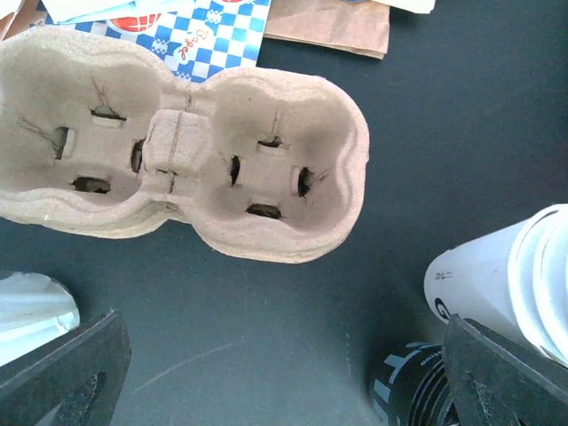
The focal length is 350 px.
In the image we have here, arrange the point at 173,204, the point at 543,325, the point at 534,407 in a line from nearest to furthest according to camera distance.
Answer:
the point at 534,407 → the point at 543,325 → the point at 173,204

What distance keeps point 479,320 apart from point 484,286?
1.01 inches

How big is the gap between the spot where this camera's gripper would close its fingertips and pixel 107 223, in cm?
12.5

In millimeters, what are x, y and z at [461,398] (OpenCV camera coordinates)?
(44, 45, 85)

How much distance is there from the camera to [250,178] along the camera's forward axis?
230 mm

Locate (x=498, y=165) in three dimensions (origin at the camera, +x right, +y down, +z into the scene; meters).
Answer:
(0.189, -0.044, 0.305)

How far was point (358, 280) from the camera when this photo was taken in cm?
27.1

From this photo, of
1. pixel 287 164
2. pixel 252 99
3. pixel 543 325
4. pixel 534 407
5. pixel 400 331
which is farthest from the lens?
pixel 400 331

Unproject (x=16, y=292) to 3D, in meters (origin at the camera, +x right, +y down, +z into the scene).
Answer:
(-0.152, 0.043, 0.194)

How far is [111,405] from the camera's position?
8.7cm

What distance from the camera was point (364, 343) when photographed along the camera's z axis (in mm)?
262

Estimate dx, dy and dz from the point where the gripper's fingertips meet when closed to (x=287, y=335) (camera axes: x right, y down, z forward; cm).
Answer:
(0.2, 5.6, 16.1)

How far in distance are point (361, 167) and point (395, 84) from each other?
155 millimetres

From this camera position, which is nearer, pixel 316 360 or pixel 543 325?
pixel 543 325

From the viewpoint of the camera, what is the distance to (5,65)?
0.596 ft

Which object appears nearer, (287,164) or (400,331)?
(287,164)

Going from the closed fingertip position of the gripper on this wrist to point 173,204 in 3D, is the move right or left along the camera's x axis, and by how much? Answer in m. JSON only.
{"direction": "left", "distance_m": 0.061}

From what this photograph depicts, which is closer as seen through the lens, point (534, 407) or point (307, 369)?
point (534, 407)

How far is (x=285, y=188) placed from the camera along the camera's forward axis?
23.2 centimetres

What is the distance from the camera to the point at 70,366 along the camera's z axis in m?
0.071

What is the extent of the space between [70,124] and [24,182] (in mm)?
50

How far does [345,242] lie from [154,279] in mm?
147

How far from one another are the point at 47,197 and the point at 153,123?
0.064m

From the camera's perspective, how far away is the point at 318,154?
230 mm

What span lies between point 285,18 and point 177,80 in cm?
15.3

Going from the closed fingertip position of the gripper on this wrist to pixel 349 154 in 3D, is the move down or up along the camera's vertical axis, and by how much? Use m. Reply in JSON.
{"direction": "up", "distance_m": 0.068}

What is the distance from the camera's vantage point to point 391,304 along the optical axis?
270 millimetres
